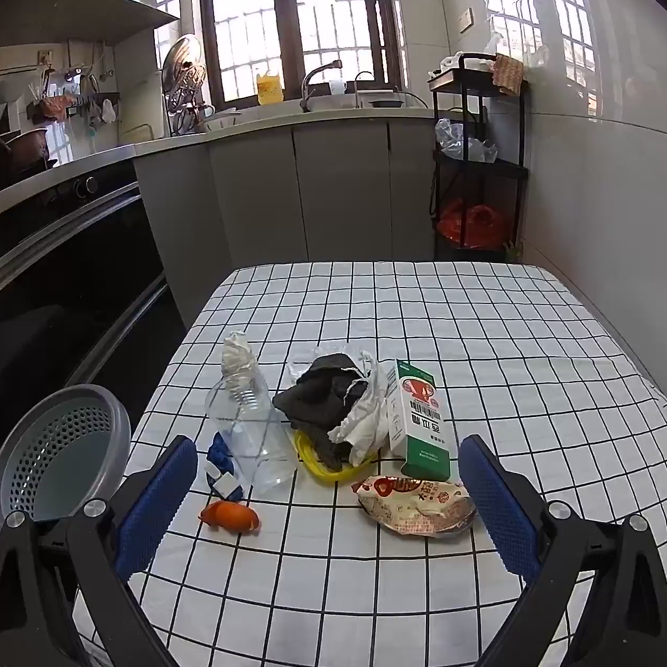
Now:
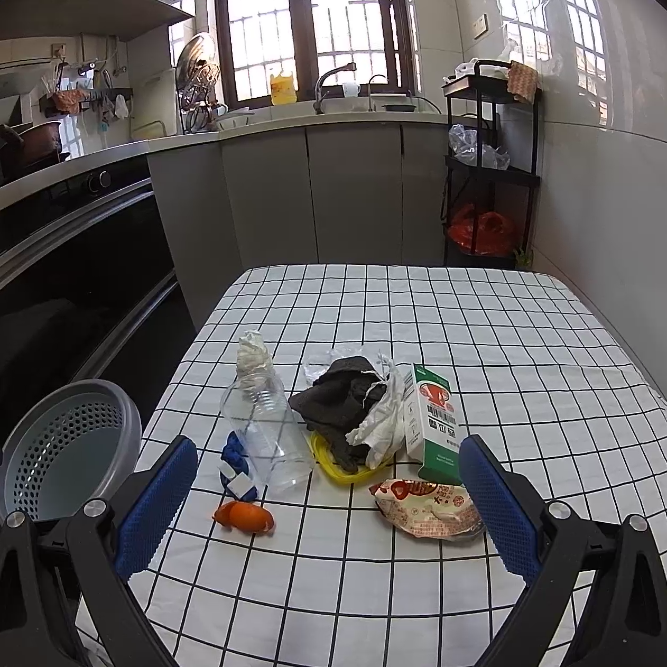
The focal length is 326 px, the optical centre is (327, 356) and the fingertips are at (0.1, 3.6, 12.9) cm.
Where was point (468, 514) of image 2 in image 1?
[453, 511]
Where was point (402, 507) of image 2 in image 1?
[386, 504]
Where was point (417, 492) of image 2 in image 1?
[401, 489]
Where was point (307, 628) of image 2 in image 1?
[295, 627]
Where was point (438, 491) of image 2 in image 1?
[423, 487]
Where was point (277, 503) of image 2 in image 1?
[262, 502]
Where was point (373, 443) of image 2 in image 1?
[355, 441]
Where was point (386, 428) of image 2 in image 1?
[368, 425]
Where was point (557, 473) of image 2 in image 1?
[547, 467]
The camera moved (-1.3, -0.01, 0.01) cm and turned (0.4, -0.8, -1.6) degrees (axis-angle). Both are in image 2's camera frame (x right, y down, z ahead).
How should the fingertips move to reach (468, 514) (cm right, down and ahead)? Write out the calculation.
Match in image 1: (453, 511)
Lens distortion: too large to triangulate
Depth by eye ≈ 21.6 cm
Right of the camera ≈ 11.0 cm
Down from the camera ≈ 12.4 cm
Offset = (right, down, depth) − fingertips = (11.0, 12.4, 21.6) − (0.1, 3.6, 12.9) = (10.9, 8.8, 8.7) cm
Would the fingertips close on that exact spot? no
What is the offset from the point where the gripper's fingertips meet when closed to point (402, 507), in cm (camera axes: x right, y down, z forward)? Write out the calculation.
Match in image 1: (386, 504)
Lens distortion: too large to triangulate
Depth by eye ≈ 23.0 cm
Right of the camera ≈ 5.8 cm
Down from the camera ≈ 11.8 cm
Offset = (right, down, depth) − fingertips = (5.8, 11.8, 23.0) − (0.1, 3.6, 12.9) = (5.7, 8.2, 10.1) cm
Would the fingertips close on that exact spot? no
